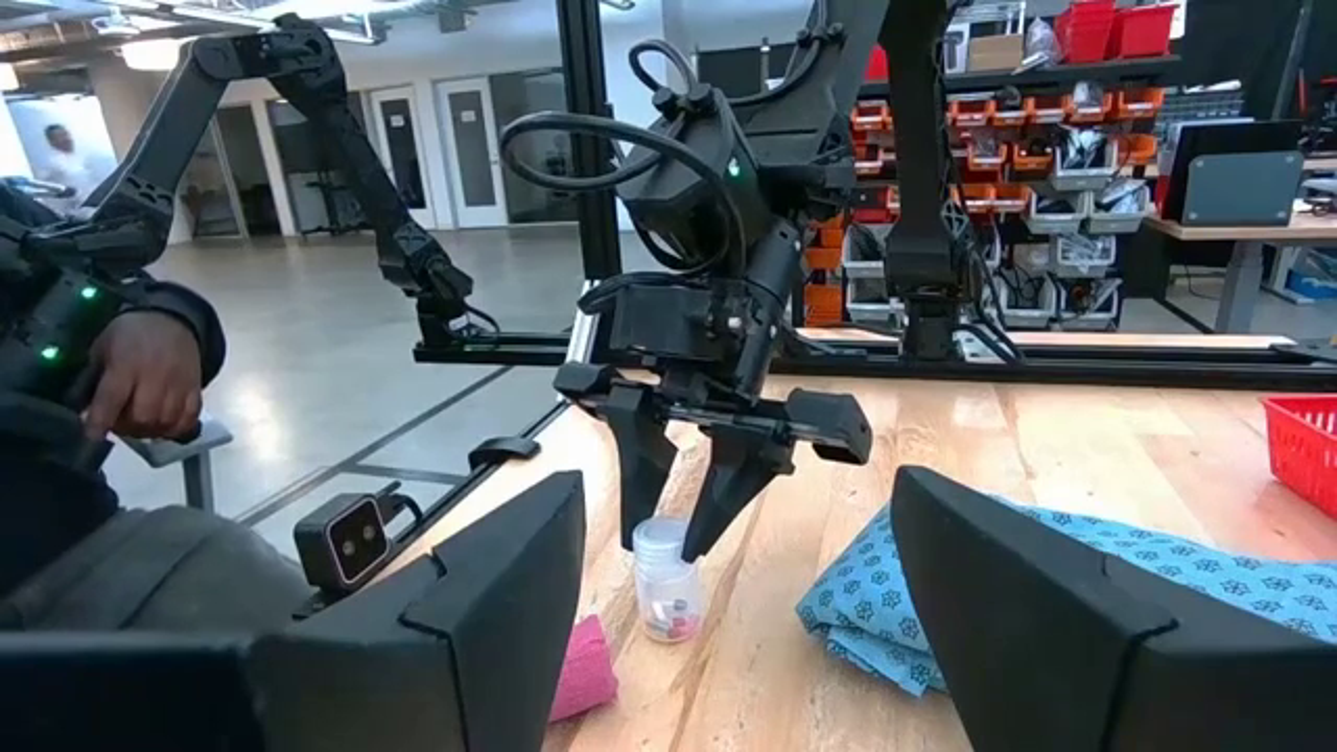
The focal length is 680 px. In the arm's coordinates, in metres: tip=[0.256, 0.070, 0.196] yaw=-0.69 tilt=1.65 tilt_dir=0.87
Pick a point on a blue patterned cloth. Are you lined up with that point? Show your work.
Blue patterned cloth: at (857, 608)
Where the gripper would land if lowered vertically: below the image
Gap right in the image ≈ 0.068 m
Gap up in the image ≈ 0.178 m
Image right, in the arm's axes = (cos(yaw), sin(yaw)) = (cos(-0.69), sin(-0.69)) = (0.771, -0.637)
Image up, in the arm's axes = (-sin(yaw), cos(yaw)) = (0.637, 0.771)
Move = gap right · image right + gap up · image up = 0.068 · (0.771, -0.637) + 0.178 · (0.637, 0.771) = (0.166, 0.094) m
Goal = tip + move = (0.256, 0.070) + (0.166, 0.094) = (0.422, 0.164) m
Length of the move = √(0.166² + 0.094²) = 0.191 m
Lined up (within 0.02 m)? 0.191 ≥ 0.02, so no
